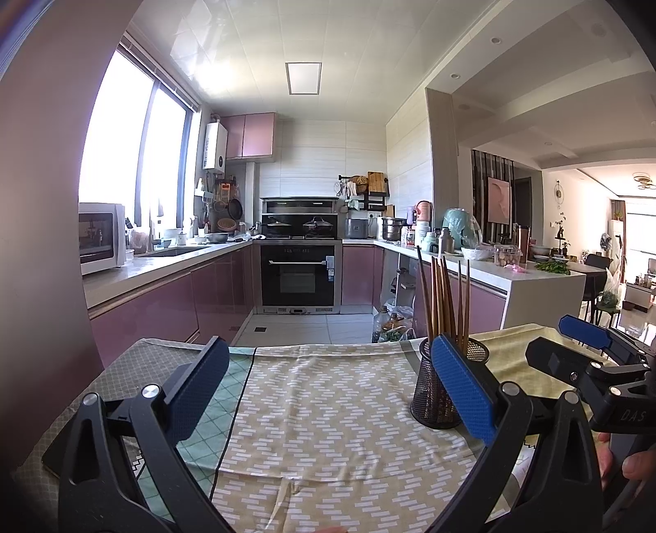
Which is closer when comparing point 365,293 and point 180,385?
point 180,385

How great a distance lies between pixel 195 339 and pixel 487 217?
3.872 metres

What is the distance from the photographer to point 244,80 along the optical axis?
1.739 m

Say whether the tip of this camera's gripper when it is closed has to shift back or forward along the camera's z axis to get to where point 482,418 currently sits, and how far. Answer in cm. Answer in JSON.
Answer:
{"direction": "back", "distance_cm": 6.9}

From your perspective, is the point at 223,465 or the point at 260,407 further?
the point at 260,407

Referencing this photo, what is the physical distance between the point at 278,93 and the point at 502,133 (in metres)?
2.687

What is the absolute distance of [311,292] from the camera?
2.592 metres

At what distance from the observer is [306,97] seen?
86.06 inches

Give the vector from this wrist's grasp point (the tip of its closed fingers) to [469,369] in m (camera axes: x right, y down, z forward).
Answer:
(0.054, 0.005, -0.050)

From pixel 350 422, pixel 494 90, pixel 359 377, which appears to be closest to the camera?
pixel 350 422

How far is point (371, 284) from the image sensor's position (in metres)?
2.644

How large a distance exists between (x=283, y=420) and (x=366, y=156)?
3150 millimetres

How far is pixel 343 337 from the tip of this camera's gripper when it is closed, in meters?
2.070

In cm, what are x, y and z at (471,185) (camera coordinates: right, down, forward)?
(207.5, -117.8, 315.4)

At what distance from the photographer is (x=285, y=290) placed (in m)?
2.564

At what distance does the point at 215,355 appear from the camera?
96mm

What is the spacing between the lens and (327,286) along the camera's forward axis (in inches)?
102.11

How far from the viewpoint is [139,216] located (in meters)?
1.434

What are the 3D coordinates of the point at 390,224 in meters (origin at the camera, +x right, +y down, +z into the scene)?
(0.560, -0.374, 2.266)

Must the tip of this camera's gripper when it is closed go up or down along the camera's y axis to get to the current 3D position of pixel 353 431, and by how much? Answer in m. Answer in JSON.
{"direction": "down", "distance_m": 0.161}

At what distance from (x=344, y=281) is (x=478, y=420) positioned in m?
2.544

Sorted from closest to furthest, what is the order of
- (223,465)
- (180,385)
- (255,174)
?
(180,385) → (223,465) → (255,174)

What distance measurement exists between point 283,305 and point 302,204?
118.0 cm

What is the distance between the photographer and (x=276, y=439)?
0.758 ft

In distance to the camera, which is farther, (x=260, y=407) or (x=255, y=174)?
(x=255, y=174)

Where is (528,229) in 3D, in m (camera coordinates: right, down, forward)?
(1.058, -0.192, 1.028)

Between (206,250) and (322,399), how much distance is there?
4.565ft
